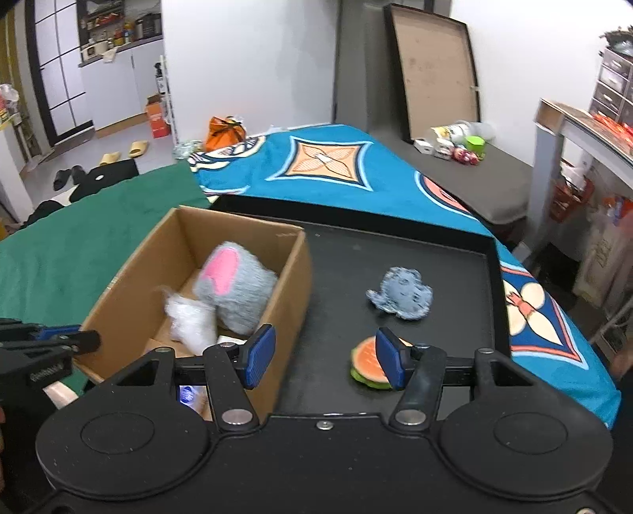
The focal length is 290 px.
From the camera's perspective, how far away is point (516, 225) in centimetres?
53.5

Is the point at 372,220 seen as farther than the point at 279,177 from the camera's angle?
No

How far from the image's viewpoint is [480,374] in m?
0.072

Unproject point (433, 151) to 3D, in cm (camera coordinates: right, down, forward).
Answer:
(27.4, -27.7, 67.7)

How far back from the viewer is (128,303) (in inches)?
9.13

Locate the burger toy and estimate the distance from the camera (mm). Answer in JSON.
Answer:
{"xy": [368, 362], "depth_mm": 253}

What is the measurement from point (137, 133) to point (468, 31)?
7.491ft

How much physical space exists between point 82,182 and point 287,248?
1274 millimetres

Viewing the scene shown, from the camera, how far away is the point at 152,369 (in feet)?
0.253

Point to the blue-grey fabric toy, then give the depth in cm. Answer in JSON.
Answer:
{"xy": [402, 293], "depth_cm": 31.7}

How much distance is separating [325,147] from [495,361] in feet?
1.935

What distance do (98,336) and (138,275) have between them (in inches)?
2.95

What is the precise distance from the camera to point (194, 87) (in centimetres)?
118.9

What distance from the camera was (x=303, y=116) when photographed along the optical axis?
156.7 centimetres

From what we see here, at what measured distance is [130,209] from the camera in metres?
0.458

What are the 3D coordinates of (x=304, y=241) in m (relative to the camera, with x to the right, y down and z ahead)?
(-0.019, -0.017, 0.260)

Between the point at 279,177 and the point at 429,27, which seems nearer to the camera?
the point at 279,177

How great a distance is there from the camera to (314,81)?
1.443 meters

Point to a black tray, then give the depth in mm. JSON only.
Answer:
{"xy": [396, 253], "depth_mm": 379}

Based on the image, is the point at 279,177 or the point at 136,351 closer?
the point at 136,351
